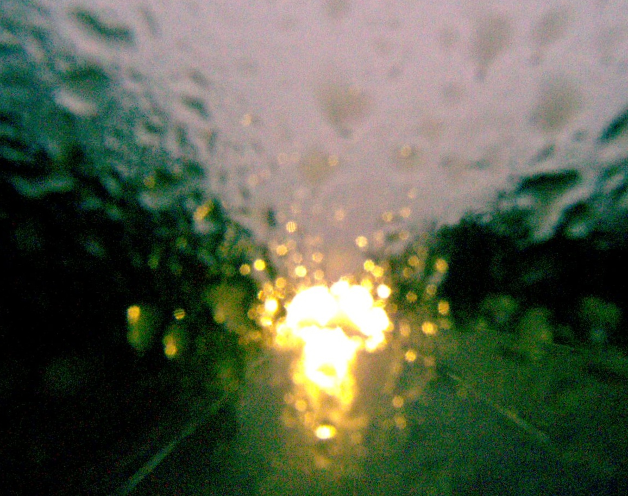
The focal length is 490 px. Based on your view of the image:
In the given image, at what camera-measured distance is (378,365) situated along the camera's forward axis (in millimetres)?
11339

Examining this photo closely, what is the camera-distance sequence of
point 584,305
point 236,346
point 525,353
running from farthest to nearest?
1. point 584,305
2. point 236,346
3. point 525,353

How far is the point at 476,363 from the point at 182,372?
696 cm

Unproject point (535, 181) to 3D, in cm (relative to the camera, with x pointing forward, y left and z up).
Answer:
(2815, -1258, 371)

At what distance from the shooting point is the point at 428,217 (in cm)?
5666

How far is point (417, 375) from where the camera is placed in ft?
32.5

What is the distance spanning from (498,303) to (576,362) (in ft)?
61.7

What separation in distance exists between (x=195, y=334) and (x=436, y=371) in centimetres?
1741

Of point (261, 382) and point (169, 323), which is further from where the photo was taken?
point (169, 323)

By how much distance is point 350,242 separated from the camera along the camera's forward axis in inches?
129

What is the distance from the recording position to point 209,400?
8.07 meters

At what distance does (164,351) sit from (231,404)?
11.3 metres

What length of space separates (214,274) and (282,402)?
34.5 feet

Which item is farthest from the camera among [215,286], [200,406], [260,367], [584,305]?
[584,305]

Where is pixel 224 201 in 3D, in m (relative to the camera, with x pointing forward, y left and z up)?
(76.72, 13.69, 6.77)

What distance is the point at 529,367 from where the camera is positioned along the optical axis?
10274mm

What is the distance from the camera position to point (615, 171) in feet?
66.2

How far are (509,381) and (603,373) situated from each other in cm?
200

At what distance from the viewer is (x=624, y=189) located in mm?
18381

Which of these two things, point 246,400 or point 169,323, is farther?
point 169,323

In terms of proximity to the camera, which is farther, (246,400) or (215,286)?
(215,286)

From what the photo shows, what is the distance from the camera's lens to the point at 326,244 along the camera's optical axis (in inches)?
123

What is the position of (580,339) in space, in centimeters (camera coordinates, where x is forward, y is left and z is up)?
(1596, -888, -305)
